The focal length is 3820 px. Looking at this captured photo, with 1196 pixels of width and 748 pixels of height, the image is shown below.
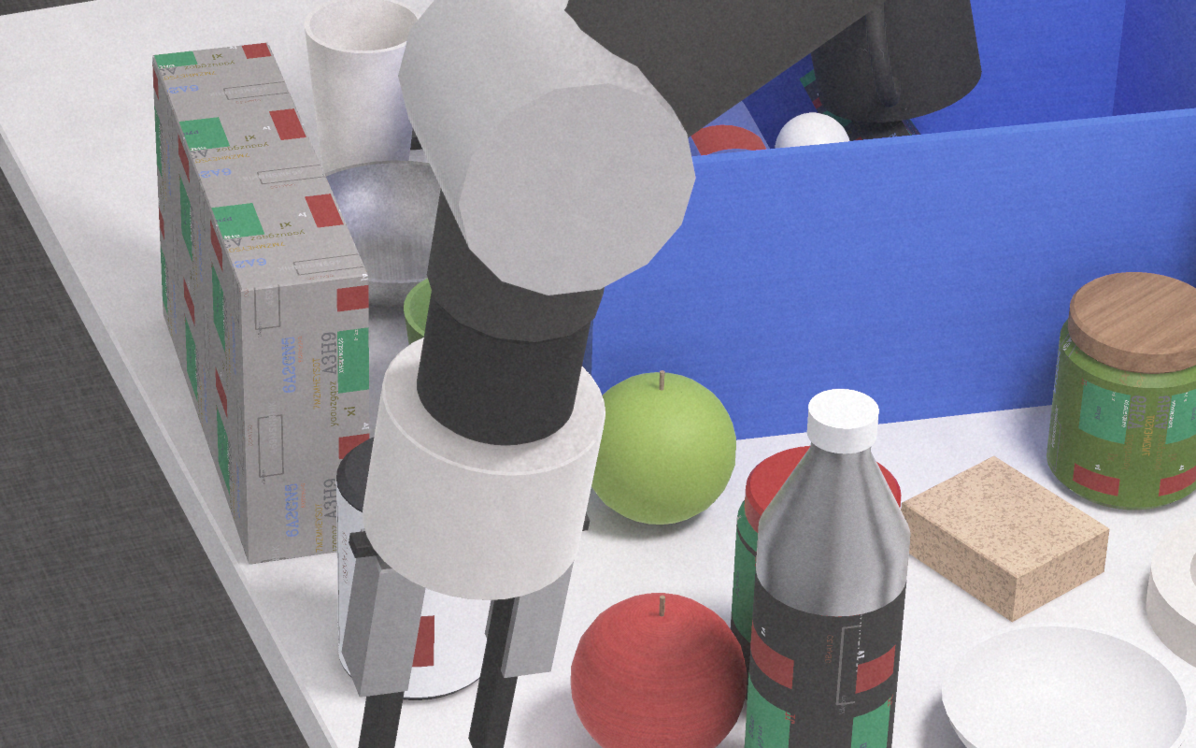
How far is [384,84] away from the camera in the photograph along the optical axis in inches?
83.30

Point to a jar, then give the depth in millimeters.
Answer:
(1127,393), 1897 millimeters

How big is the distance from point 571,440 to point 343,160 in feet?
2.63

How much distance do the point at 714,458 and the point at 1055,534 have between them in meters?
0.17

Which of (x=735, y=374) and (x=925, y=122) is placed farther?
(x=925, y=122)

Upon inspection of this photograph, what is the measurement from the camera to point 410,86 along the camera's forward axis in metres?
1.31

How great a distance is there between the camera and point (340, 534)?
176.9cm

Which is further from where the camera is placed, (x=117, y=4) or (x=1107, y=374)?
(x=117, y=4)

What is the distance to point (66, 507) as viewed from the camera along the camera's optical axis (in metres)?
2.96

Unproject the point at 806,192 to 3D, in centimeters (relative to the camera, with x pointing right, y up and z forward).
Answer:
(10.4, 9.1, 190.8)

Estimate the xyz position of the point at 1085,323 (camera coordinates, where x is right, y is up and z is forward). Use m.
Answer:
(0.243, 0.025, 1.904)

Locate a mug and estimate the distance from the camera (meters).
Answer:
(900,61), 2.036 meters

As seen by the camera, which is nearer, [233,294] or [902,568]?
[902,568]

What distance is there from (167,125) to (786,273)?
326 millimetres

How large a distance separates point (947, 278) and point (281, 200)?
34.9 cm

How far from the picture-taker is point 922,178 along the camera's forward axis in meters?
1.92

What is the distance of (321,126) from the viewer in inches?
84.50

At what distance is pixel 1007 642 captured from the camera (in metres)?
1.81

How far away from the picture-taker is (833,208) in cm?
191.7
